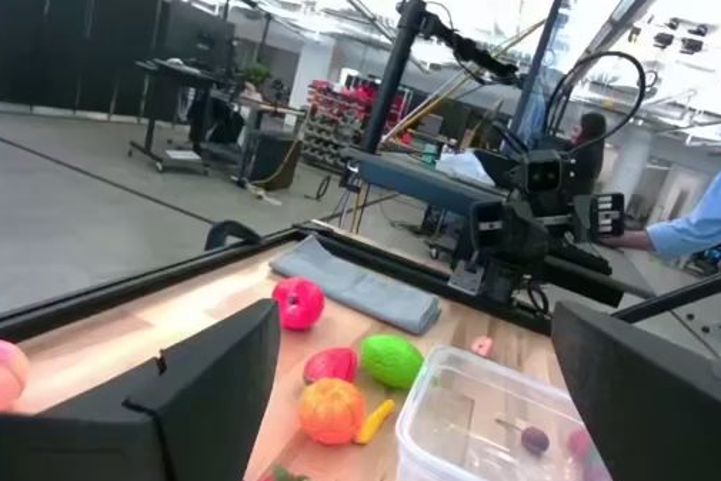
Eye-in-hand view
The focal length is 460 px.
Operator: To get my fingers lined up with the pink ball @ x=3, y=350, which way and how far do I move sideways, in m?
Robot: 0.245 metres left.
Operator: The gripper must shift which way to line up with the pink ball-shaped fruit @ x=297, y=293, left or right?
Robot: Left.
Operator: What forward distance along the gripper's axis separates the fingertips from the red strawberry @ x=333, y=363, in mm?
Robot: Approx. 209 millimetres.
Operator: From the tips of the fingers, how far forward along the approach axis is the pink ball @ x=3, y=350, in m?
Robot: Approx. 0.149 metres.
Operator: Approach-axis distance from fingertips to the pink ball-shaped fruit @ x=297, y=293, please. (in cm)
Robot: Approx. 29.5 centimetres.
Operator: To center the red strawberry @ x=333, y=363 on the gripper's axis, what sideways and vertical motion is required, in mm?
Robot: 44 millimetres left / 159 millimetres down.
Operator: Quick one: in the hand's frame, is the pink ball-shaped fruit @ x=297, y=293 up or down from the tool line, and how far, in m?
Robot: 0.141 metres down.
